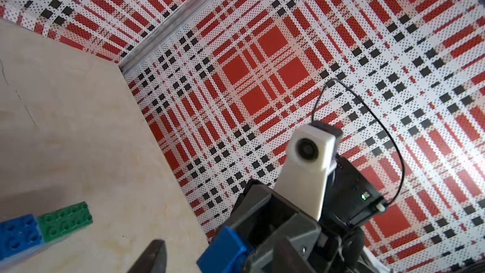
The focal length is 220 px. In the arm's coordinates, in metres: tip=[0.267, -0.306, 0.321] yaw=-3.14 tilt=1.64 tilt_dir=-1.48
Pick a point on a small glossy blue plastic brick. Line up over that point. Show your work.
Small glossy blue plastic brick: at (13, 236)
Spot straight below the gripper: below the picture
Error right in the picture ≈ -0.051 m
Error up in the picture ≈ 0.089 m
Picture right, in the arm's axes = (cos(yaw), sin(yaw)) = (cos(-3.14), sin(-3.14)) = (-1.000, -0.002)
Picture up, in the arm's axes = (-sin(yaw), cos(yaw)) = (0.002, -1.000)
Move = error right · picture right + error up · picture up = -0.051 · (-1.000, -0.002) + 0.089 · (0.002, -1.000) = (0.051, -0.089) m
Target = tip + move = (0.267, -0.306) + (0.051, -0.089) = (0.318, -0.395) m
Distance to move = √(0.051² + (-0.089)²) = 0.103 m
Lined up to begin with (within 0.02 m)? 0.103 ≥ 0.02, so no
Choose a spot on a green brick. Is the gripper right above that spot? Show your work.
Green brick: at (62, 221)
Spot straight below the gripper: below the picture
Error right in the picture ≈ -0.023 m
Error up in the picture ≈ 0.142 m
Picture right, in the arm's axes = (cos(yaw), sin(yaw)) = (cos(-3.14), sin(-3.14)) = (-1.000, -0.002)
Picture up, in the arm's axes = (-sin(yaw), cos(yaw)) = (0.002, -1.000)
Move = error right · picture right + error up · picture up = -0.023 · (-1.000, -0.002) + 0.142 · (0.002, -1.000) = (0.023, -0.142) m
Target = tip + move = (0.267, -0.306) + (0.023, -0.142) = (0.290, -0.448) m
Distance to move = √(0.023² + (-0.142)²) = 0.144 m
Lined up (within 0.02 m)? 0.144 ≥ 0.02, so no
